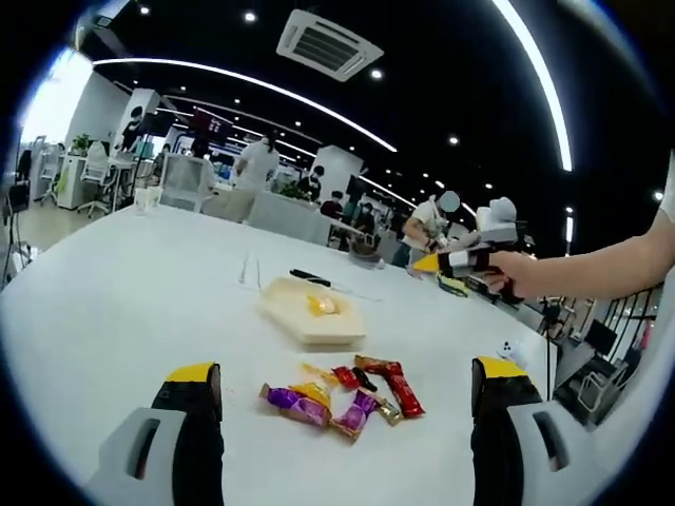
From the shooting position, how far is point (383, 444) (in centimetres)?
18.9

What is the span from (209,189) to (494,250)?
7.628 feet

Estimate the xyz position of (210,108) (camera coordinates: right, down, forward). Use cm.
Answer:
(-344.2, -397.6, 405.5)

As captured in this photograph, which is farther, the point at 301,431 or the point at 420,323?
the point at 420,323

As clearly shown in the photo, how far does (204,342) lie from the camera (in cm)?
24.1

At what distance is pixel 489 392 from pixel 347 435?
0.646ft

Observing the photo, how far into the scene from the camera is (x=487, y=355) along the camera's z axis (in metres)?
0.533

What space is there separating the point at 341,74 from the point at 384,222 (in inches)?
152.92

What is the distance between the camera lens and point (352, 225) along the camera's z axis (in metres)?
4.284

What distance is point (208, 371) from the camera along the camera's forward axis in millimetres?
83

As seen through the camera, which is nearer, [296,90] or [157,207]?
[157,207]

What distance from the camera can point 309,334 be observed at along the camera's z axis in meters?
0.323

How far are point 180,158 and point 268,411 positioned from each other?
2.117 m

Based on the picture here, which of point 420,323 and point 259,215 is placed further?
point 259,215

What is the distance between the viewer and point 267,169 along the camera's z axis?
88.13 inches

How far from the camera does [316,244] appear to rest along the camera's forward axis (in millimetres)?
1272

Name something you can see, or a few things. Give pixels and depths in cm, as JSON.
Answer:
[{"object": "cream tray", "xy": [305, 322], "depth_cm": 39.8}, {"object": "yellow candy", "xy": [324, 305], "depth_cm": 45.8}]

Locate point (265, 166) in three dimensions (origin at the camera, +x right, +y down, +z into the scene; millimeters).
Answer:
(-845, -1035, 2201)
